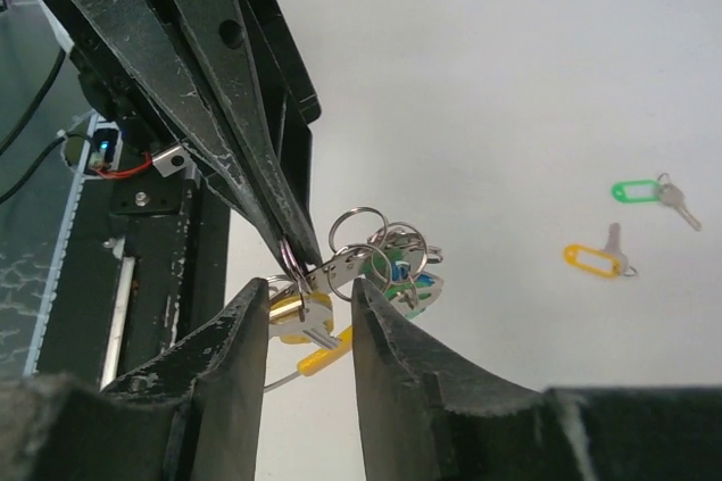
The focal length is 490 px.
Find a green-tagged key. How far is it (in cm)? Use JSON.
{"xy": [631, 191], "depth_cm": 47.6}
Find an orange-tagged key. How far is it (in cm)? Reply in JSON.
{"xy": [583, 257], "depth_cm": 44.4}
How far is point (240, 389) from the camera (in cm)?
7.7
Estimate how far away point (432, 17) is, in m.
0.615
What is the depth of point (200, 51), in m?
0.161
